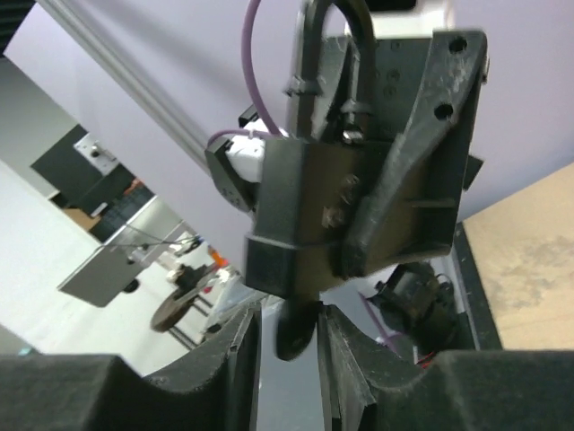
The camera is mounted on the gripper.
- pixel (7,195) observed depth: 102.2 inches.
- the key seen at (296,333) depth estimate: 5.2 inches.
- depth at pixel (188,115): 30.4 inches.
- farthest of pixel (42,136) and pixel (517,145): Pixel (42,136).
